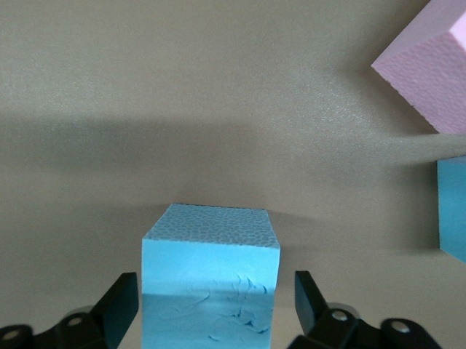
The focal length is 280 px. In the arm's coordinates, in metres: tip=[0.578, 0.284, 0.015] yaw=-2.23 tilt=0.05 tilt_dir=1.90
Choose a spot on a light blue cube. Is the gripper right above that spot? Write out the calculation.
Light blue cube: at (211, 291)
Where the gripper would land: (216, 278)
Error right in the image ≈ 0.002 m
Error up in the image ≈ 0.015 m, ignoring height (the point only appears below the landing spot because of the viewpoint)
Image right, in the arm's axes = (cos(yaw), sin(yaw)) = (cos(-2.23), sin(-2.23)) = (-0.612, -0.790)
Image up, in the arm's axes = (-sin(yaw), cos(yaw)) = (0.790, -0.612)
Move = error right · image right + error up · image up = 0.002 · (-0.612, -0.790) + 0.015 · (0.790, -0.612) = (0.011, -0.011) m
New position = tip + move = (0.578, 0.284) + (0.011, -0.011) = (0.589, 0.273) m
Distance to move = √(0.011² + (-0.011)²) = 0.016 m
Lined up (within 0.02 m)? 0.016 < 0.02, so yes
